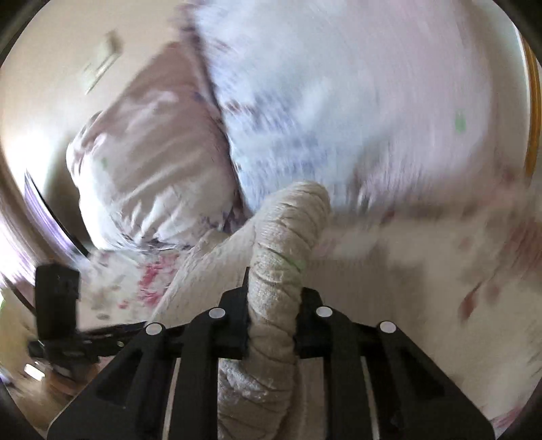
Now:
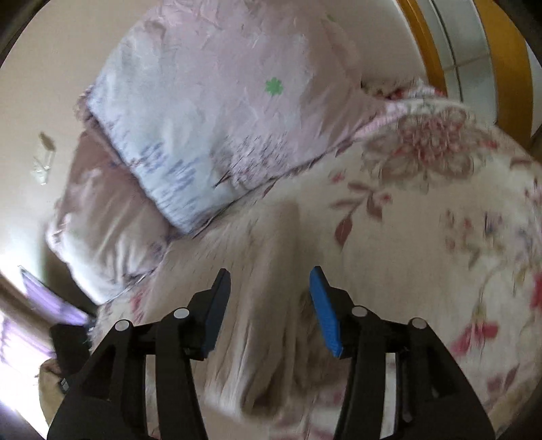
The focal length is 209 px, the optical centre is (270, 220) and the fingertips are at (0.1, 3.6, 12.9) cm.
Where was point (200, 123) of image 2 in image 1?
[371, 110]
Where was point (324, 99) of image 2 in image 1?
[482, 161]
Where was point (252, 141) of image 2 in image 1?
[413, 164]
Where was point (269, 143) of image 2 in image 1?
[425, 176]
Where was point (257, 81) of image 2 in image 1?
[450, 107]
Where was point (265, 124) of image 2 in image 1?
[435, 156]
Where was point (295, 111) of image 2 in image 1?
[463, 160]
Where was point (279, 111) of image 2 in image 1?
[453, 151]
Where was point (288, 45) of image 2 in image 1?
[482, 89]
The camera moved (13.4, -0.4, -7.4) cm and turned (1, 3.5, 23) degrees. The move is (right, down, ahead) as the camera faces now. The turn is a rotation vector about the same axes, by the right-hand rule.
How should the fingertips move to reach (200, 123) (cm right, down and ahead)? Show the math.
Match in image 1: (371, 110)
Lens distortion: too large to triangulate
Depth ≈ 24.9 cm
Right of the camera ≈ -9.5 cm
Down from the camera ≈ -13.1 cm
From the fingertips = (right, down, depth) - fingertips = (-9.5, -13.1, 24.9) - (0.1, 3.6, 12.9) = (-9.6, -16.7, 12.0) cm
Between the fingers? no
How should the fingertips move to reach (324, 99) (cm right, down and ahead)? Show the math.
Match in image 1: (482, 161)
Lens distortion: too large to triangulate
Depth ≈ 23.6 cm
Right of the camera ≈ 7.1 cm
Down from the camera ≈ -16.0 cm
From the fingertips = (right, down, depth) - fingertips = (7.1, -16.0, 23.6) - (0.1, 3.6, 12.9) = (7.0, -19.6, 10.7) cm
Between the fingers? no
